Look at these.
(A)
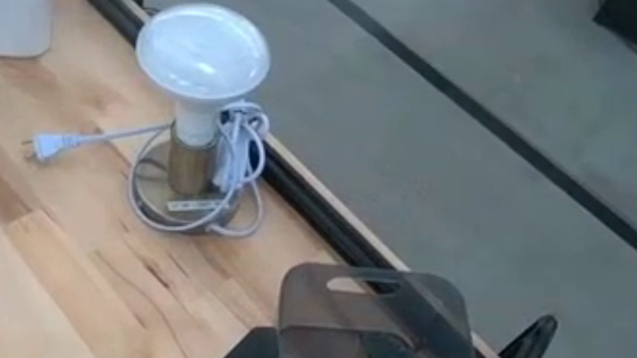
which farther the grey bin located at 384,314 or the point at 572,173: the point at 572,173
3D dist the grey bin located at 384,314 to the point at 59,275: 0.27 m
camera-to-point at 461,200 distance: 1.89 m
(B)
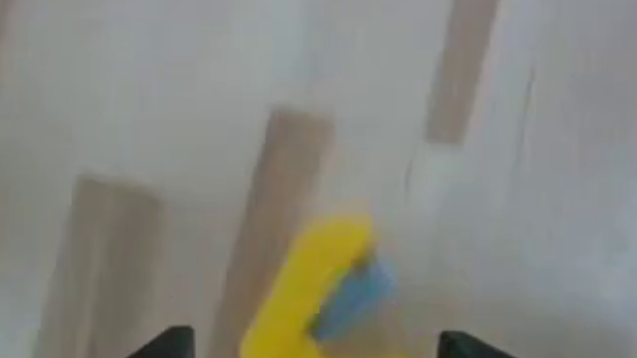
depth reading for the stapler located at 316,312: 0.13 m
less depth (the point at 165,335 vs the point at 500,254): the point at 165,335
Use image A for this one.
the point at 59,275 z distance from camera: 0.49 m
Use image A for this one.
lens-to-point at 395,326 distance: 0.52 m
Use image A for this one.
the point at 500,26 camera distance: 2.58 m
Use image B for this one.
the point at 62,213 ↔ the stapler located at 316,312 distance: 0.07 m
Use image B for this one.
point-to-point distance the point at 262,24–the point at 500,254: 0.08 m
